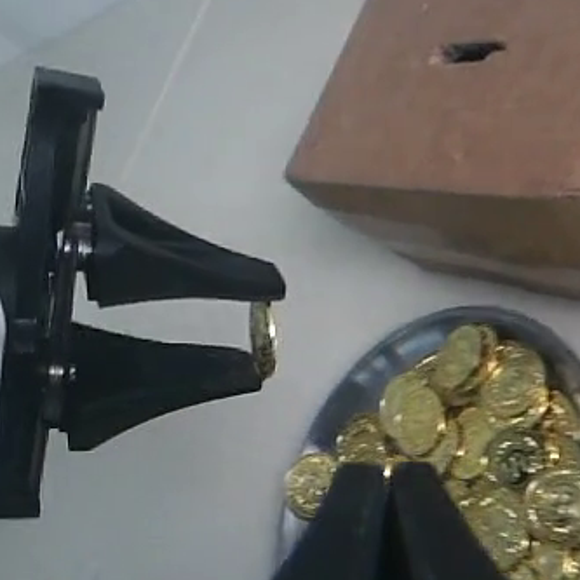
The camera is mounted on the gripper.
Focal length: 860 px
> Estimate how much forward motion is left before the fingertips draw level with the box at pixel x=565, y=108. Measure in cm. Say it as you would aloud.
Twenty centimetres
> Give the lateral move that would center the gripper on the box at pixel x=565, y=108. Measure in cm. Say it as you would aloud.
Seven centimetres to the right
> From the gripper's perspective, how far above or below its aim is the box at pixel x=565, y=108, in cm? Say it as you would aloud.
Three centimetres up
